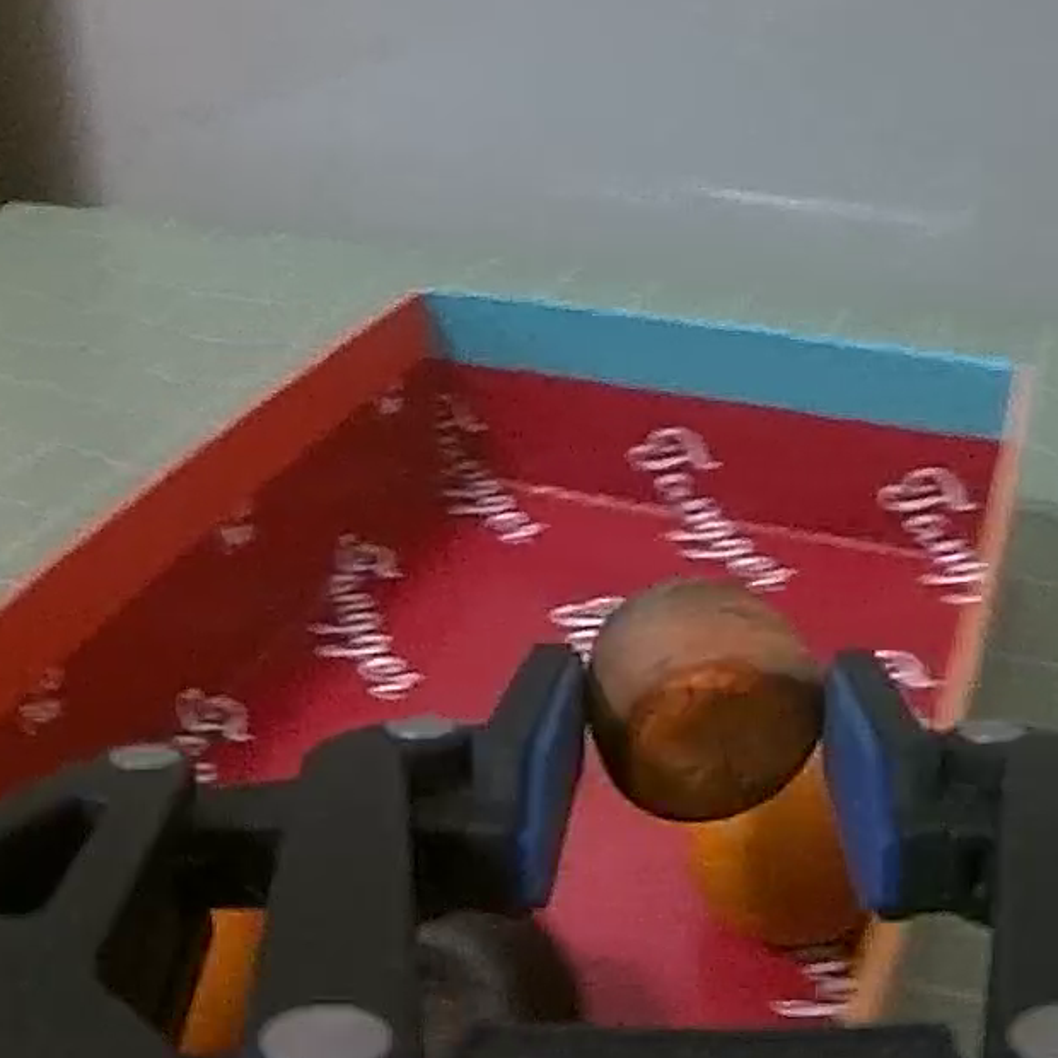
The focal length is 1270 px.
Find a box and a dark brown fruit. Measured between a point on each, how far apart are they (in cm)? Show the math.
Box: at (483, 468), depth ≈ 35.9 cm
Dark brown fruit: at (702, 676), depth ≈ 12.3 cm
Gap in the image plane ≈ 6.2 cm
Depth gap = 35.9 - 12.3 = 23.6 cm
Distance = sqrt(gap in the image plane^2 + depth gap^2) = sqrt(6.2^2 + 23.6^2) = 24.4 cm
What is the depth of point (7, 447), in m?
0.38
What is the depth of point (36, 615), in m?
0.22
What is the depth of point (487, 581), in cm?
31.8
